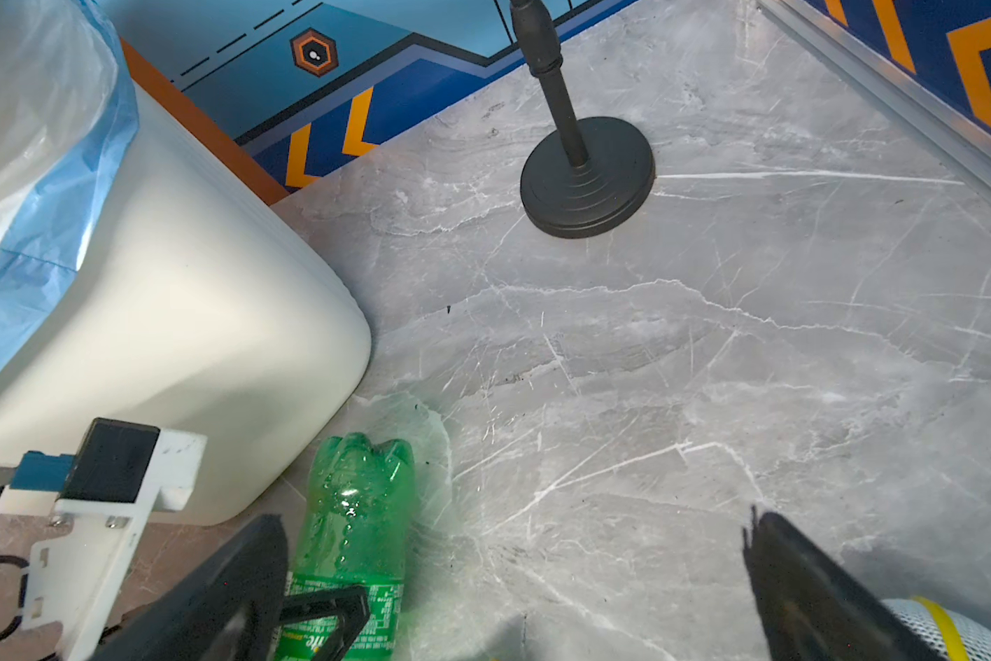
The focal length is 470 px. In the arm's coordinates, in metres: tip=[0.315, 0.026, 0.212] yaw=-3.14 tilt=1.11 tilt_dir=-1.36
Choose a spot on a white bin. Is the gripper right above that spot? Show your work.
White bin: pixel (206, 331)
Where the gripper would land: (655, 581)
Gap right in the image ≈ -0.210 m
Gap up in the image ≈ 0.112 m
Image right, in the arm's axes = (cos(yaw), sin(yaw)) = (cos(-3.14), sin(-3.14)) = (-1.000, -0.002)
Image up, in the arm's axes = (-sin(yaw), cos(yaw)) = (0.002, -1.000)
Move = gap right × image right + gap up × image up = -0.210 × (-1.000, -0.002) + 0.112 × (0.002, -1.000) = (0.210, -0.112) m
New position = tip + move = (0.315, 0.026) + (0.210, -0.112) = (0.525, -0.086) m
Length of the move = √(0.210² + (-0.112)²) = 0.238 m
Lined up (within 0.02 m)? 0.238 ≥ 0.02, so no
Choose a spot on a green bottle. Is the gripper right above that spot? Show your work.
Green bottle: pixel (360, 486)
Where the gripper would land: (655, 581)
Gap right in the image ≈ -0.158 m
Gap up in the image ≈ 0.047 m
Image right, in the arm's axes = (cos(yaw), sin(yaw)) = (cos(-3.14), sin(-3.14)) = (-1.000, -0.002)
Image up, in the arm's axes = (-sin(yaw), cos(yaw)) = (0.002, -1.000)
Move = gap right × image right + gap up × image up = -0.158 × (-1.000, -0.002) + 0.047 × (0.002, -1.000) = (0.158, -0.047) m
New position = tip + move = (0.315, 0.026) + (0.158, -0.047) = (0.473, -0.021) m
Length of the move = √(0.158² + (-0.047)²) = 0.165 m
Lined up (within 0.02 m)? 0.165 ≥ 0.02, so no
